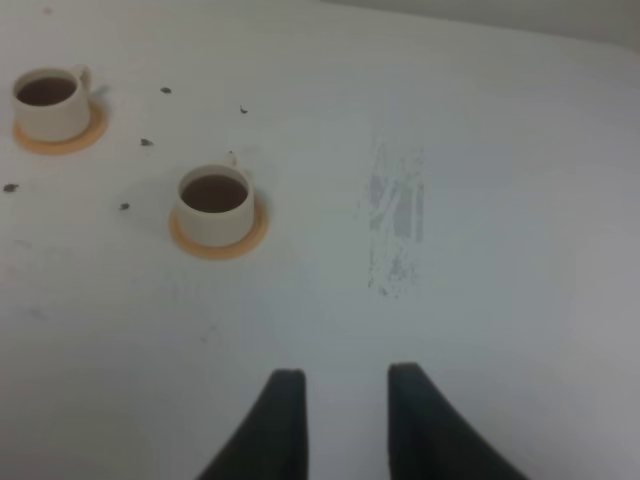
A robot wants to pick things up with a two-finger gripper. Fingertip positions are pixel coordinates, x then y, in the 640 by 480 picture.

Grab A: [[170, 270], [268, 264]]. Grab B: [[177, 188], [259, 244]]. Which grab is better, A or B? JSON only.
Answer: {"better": "B", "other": "misses"}

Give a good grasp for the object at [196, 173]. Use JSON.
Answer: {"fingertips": [[162, 218], [267, 212]]}

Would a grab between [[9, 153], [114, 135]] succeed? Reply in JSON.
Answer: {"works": false, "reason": "slips"}

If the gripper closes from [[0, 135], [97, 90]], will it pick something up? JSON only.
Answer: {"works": true}

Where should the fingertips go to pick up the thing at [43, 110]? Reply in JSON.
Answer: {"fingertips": [[2, 123], [102, 104]]}

